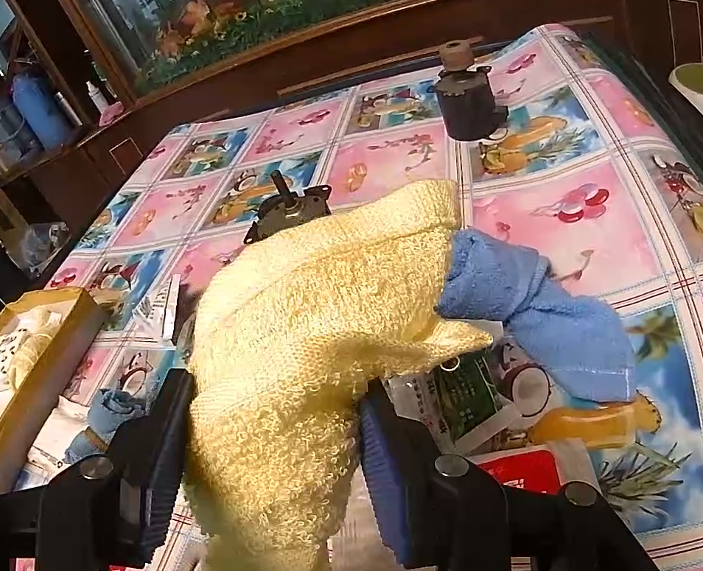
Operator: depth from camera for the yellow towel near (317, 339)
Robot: 10cm
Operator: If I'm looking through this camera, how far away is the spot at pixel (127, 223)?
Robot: 58cm
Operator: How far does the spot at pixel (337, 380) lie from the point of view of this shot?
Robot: 10cm
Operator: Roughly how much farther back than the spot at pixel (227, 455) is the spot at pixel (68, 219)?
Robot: 165cm
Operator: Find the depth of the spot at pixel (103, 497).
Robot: 6cm
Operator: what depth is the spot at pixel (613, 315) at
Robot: 23cm
